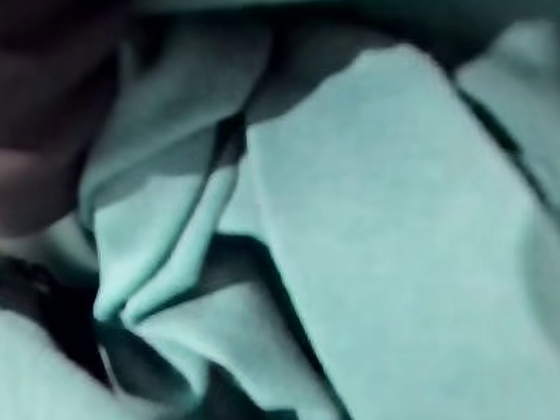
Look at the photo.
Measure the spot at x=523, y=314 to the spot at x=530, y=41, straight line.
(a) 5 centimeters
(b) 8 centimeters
(a)
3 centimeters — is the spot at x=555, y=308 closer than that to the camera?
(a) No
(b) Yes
(a)
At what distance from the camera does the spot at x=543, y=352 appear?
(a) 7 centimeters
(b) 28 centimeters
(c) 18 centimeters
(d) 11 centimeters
(a)
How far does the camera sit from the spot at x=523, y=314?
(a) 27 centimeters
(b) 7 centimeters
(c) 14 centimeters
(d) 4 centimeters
(b)
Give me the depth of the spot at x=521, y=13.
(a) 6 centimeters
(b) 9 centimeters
(b)
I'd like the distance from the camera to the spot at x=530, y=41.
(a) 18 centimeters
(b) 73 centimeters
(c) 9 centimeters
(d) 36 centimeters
(c)
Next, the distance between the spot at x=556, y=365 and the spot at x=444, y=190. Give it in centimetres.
3 centimeters
